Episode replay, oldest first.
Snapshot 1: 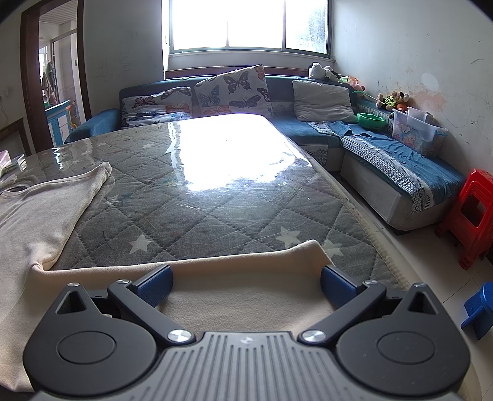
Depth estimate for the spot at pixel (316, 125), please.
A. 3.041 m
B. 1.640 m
B
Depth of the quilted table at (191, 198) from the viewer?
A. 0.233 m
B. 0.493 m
A
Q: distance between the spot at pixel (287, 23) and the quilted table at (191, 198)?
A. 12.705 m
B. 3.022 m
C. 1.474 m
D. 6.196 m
B
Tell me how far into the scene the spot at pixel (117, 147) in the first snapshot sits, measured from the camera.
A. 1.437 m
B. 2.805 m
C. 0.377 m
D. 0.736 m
C
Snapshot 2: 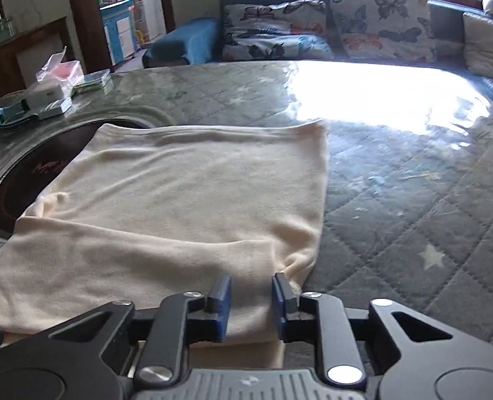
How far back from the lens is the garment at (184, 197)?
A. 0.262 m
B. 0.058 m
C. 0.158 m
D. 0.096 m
A
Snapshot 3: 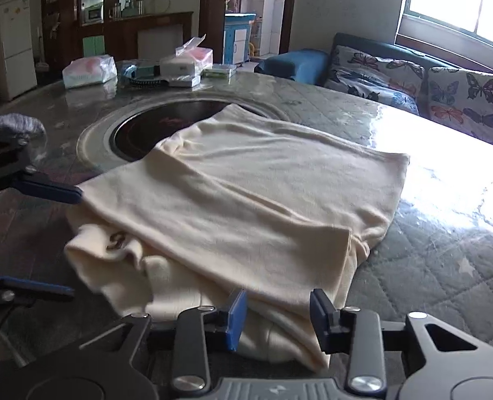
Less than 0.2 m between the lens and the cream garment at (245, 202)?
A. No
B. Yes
A
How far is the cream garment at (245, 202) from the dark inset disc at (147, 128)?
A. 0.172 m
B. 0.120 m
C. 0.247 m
C
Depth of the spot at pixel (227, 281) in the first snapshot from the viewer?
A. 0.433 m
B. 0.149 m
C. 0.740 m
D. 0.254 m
B
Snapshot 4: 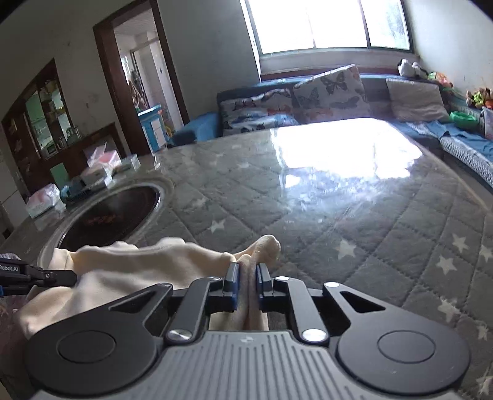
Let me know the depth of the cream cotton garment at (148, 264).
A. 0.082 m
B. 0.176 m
B
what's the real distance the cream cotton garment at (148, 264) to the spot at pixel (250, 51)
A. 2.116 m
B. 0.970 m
A
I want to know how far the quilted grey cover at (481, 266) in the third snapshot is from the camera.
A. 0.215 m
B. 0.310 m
A
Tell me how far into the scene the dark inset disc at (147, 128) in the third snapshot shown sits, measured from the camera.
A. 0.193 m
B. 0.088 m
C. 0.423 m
C
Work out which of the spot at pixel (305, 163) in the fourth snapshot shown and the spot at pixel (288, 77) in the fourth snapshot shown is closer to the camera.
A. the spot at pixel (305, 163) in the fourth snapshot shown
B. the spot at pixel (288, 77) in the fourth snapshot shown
A
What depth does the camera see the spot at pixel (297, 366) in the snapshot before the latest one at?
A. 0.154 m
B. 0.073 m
A
